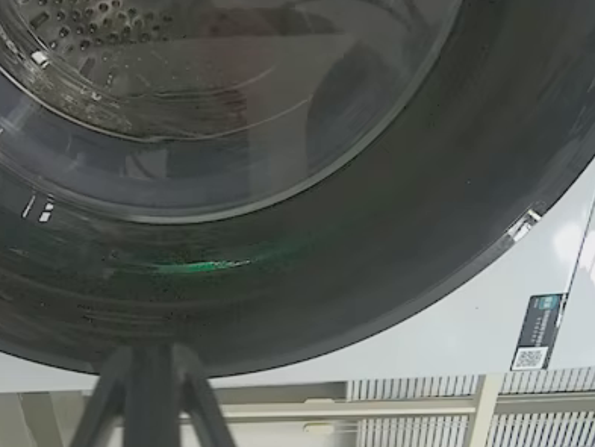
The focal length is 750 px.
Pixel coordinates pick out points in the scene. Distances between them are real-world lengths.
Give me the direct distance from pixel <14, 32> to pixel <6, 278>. 5.2 inches
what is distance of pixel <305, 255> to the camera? 15.9 inches
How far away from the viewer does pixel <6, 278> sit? 15.1 inches
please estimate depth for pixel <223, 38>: 15.1 inches
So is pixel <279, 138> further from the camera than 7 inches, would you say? yes
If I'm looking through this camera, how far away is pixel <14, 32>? 14.6 inches
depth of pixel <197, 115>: 15.8 inches
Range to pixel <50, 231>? 15.3 inches
